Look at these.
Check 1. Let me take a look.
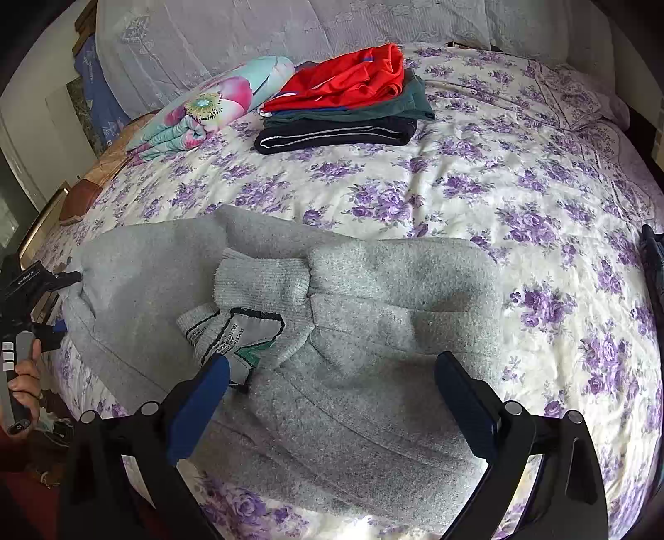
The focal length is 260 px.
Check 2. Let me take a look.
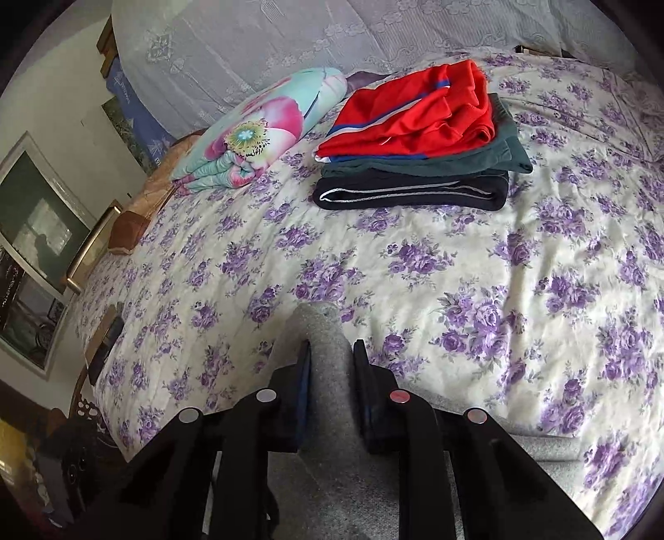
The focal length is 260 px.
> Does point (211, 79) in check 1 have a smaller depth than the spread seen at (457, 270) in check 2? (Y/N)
N
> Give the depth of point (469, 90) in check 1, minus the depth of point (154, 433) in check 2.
14.8 cm
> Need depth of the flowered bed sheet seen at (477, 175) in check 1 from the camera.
25.1 cm
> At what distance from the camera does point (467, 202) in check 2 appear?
24.8 cm
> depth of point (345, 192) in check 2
31.7 cm
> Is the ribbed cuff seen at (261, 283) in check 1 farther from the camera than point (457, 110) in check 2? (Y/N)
N
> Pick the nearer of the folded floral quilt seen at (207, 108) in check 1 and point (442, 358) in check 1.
Point (442, 358) in check 1
